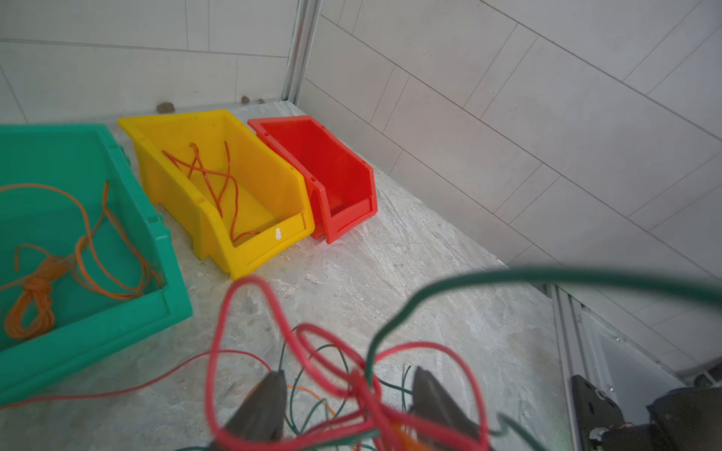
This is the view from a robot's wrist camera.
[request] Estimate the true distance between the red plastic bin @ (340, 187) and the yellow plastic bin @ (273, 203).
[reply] About 11.8 cm.
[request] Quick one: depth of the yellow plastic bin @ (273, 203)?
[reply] 32.7 cm.
